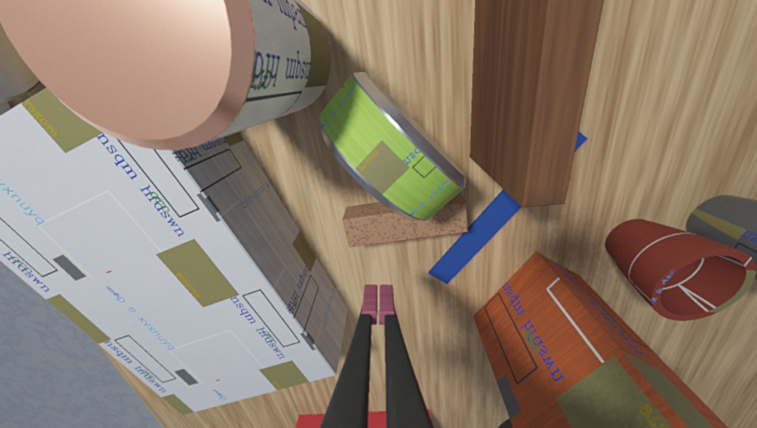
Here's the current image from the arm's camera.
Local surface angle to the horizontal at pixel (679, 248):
84°
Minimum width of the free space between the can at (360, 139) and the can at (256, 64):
1.1 centimetres
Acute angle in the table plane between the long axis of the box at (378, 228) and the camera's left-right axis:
10°
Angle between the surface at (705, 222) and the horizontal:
82°
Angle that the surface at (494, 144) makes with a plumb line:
0°
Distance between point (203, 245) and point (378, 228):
10.9 centimetres
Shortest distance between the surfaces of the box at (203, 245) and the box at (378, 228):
4.0 centimetres
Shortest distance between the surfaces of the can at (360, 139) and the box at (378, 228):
0.9 centimetres
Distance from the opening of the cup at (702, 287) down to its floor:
5.4 centimetres
